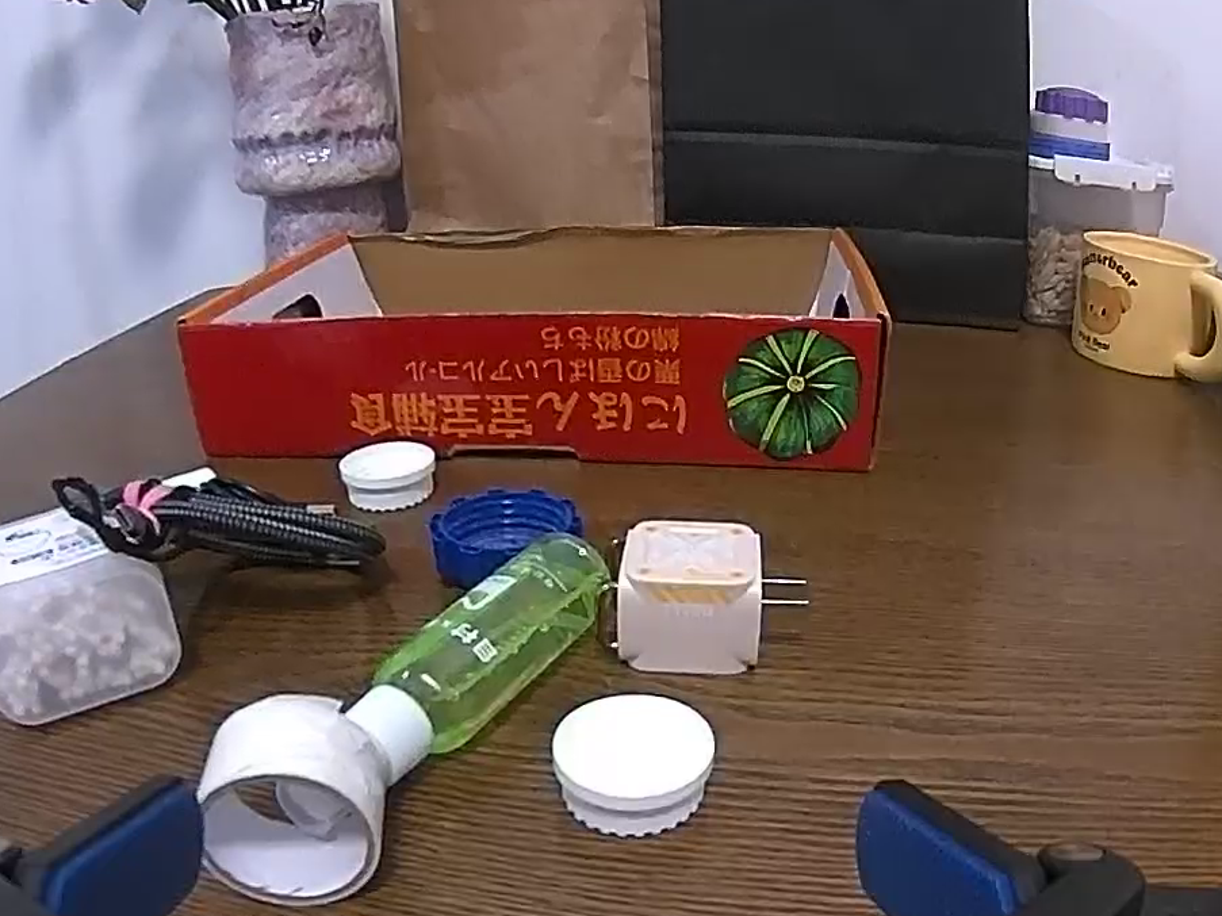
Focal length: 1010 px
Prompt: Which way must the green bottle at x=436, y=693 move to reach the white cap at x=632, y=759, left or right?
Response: right

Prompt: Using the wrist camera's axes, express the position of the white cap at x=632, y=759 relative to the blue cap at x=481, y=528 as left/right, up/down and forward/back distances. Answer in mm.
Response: right: 44 mm, down: 59 mm, back: 125 mm

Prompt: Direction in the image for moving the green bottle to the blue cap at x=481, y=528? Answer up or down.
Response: up

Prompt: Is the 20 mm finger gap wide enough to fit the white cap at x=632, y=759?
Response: no

